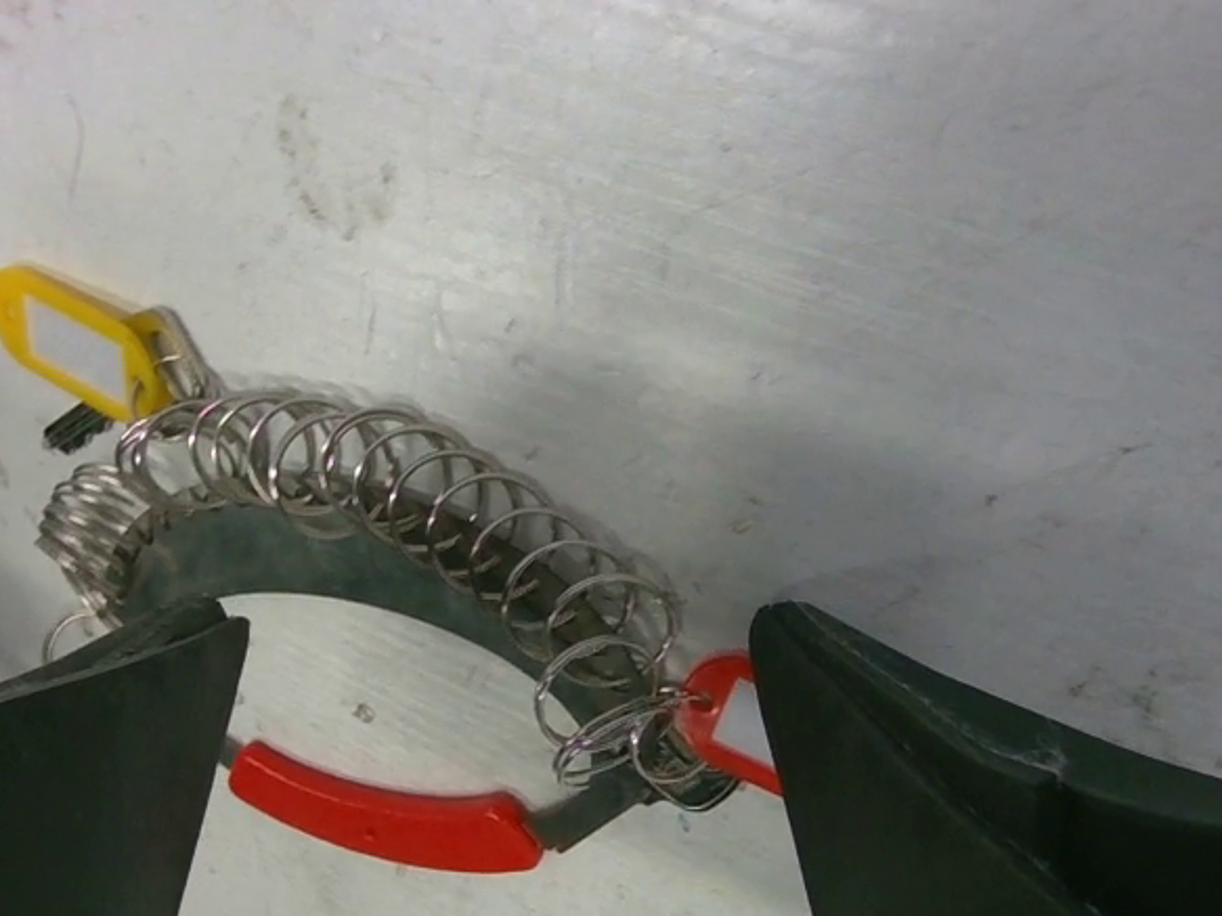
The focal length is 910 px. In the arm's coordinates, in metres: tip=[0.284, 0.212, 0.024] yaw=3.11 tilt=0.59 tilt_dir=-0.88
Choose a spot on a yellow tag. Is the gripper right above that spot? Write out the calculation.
Yellow tag: at (72, 340)
Spot straight below the gripper: (529, 572)
Error right in the picture ≈ -0.103 m
Error up in the picture ≈ 0.030 m
Picture right, in the arm's axes = (cos(yaw), sin(yaw)) = (cos(3.11), sin(3.11)) = (-1.000, 0.032)
Picture up, in the arm's axes = (-sin(yaw), cos(yaw)) = (-0.032, -1.000)
Move = error right · picture right + error up · picture up = -0.103 · (-1.000, 0.032) + 0.030 · (-0.032, -1.000) = (0.102, -0.033) m
Goal = tip + move = (0.284, 0.212) + (0.102, -0.033) = (0.386, 0.179) m
Distance to move = √(0.102² + (-0.033)²) = 0.107 m
Lined up (within 0.02 m)? 0.107 ≥ 0.02, so no
